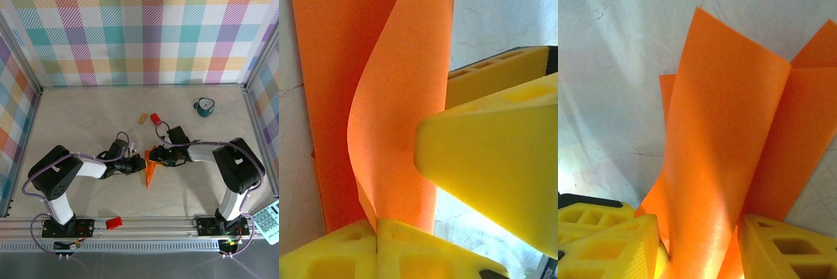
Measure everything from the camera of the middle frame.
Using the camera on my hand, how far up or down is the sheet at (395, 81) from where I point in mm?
up by 39mm

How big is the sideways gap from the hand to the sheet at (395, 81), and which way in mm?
right by 6mm

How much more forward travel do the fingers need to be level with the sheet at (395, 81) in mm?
23mm

